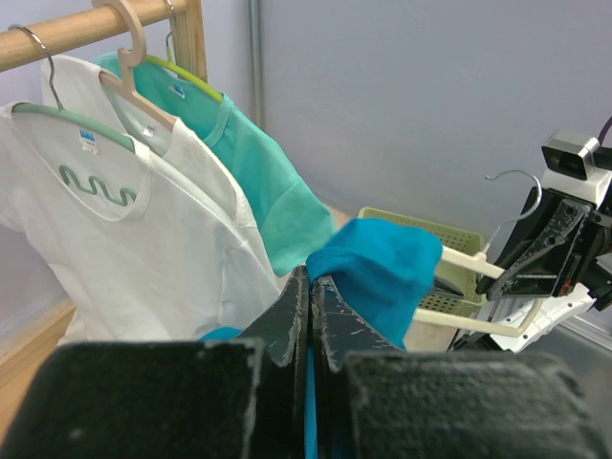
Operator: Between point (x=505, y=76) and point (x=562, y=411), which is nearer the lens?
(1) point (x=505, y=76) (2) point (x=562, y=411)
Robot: 2
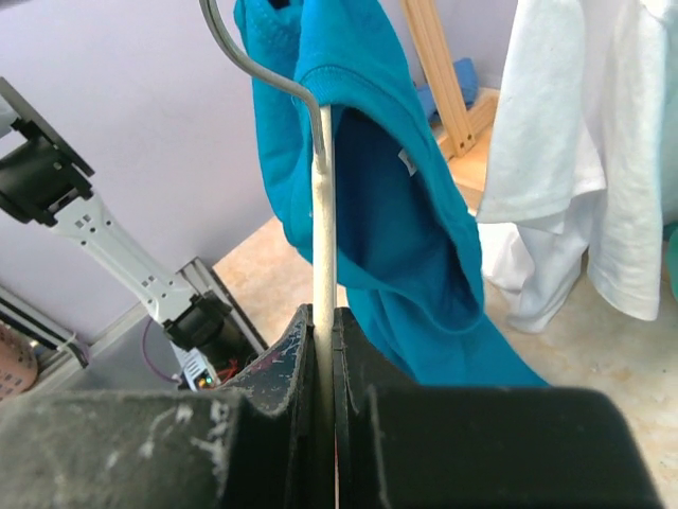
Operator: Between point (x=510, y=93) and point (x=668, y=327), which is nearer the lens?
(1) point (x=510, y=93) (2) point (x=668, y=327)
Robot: 1
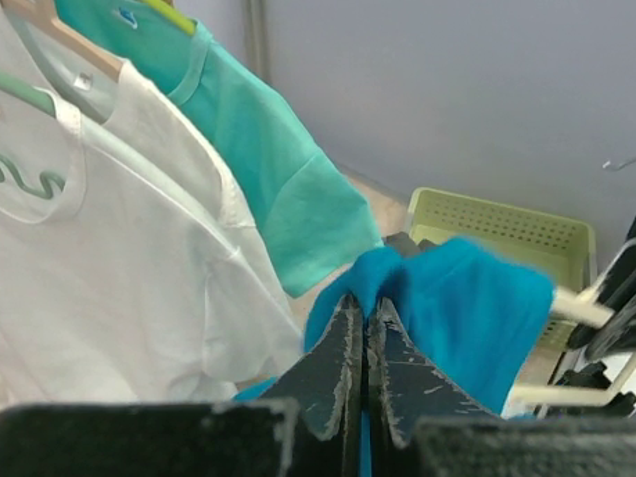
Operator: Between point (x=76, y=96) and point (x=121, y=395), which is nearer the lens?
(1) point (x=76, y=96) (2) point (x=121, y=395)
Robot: 1
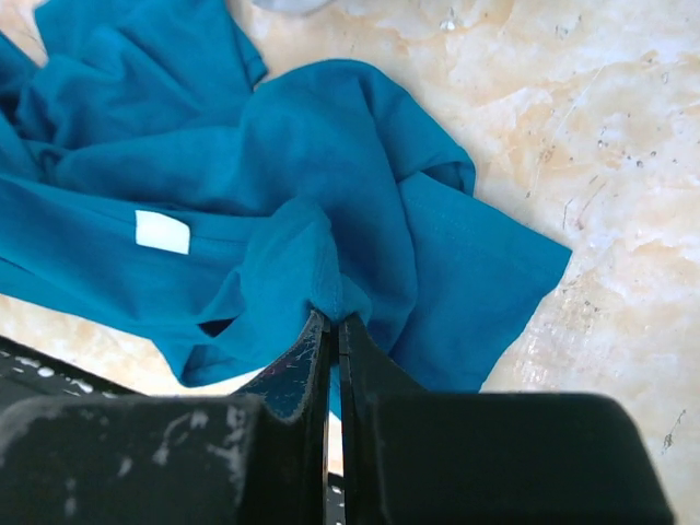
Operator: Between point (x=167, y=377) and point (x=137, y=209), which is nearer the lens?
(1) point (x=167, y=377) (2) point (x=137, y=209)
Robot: 2
